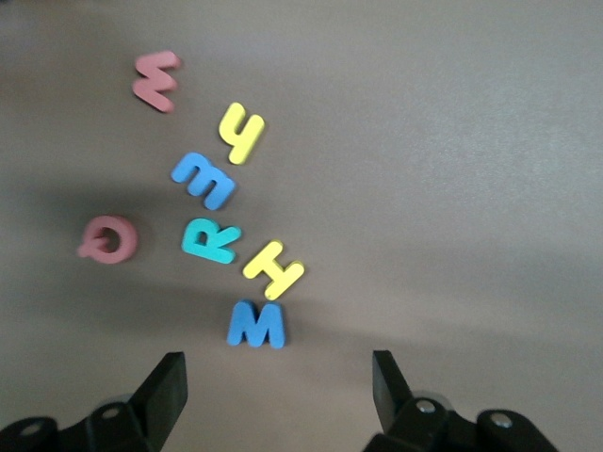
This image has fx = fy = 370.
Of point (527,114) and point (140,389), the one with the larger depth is point (527,114).
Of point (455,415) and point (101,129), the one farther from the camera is point (101,129).
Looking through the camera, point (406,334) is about twenty-five centimetres away.
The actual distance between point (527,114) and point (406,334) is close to sixteen centimetres.
